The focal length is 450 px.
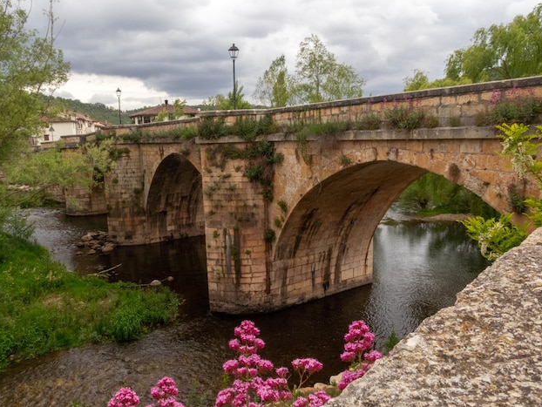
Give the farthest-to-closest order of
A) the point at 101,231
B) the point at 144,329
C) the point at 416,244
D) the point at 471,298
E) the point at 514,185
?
the point at 101,231 → the point at 416,244 → the point at 144,329 → the point at 514,185 → the point at 471,298

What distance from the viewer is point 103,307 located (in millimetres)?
14477

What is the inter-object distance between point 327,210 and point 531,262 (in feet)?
36.8

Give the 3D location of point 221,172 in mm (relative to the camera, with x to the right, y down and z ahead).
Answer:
(-1528, -947, 13832)

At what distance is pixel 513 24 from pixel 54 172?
19.1 meters

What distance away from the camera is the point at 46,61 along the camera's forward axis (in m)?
12.8

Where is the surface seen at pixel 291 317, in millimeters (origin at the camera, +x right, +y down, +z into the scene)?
(655, 3649, 14263)

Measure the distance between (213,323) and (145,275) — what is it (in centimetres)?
658

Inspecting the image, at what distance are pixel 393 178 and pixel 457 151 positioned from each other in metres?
5.47

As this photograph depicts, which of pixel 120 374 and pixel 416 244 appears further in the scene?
pixel 416 244

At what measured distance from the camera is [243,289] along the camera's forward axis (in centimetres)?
1403

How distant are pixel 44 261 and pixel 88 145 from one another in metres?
7.13

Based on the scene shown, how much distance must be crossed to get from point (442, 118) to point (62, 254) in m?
20.4

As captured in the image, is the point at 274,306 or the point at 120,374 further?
the point at 274,306

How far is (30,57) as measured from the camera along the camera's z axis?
12592 mm

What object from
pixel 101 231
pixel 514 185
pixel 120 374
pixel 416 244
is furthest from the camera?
pixel 101 231

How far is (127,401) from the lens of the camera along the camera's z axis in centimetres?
402

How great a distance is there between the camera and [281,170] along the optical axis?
43.2 feet

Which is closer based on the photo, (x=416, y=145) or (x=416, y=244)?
(x=416, y=145)

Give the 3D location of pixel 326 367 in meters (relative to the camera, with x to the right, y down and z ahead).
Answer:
(1.43, 4.24, 11.54)

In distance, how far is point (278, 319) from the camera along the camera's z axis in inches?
554

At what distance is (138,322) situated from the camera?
13.3 m

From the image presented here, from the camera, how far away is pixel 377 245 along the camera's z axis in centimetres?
2209
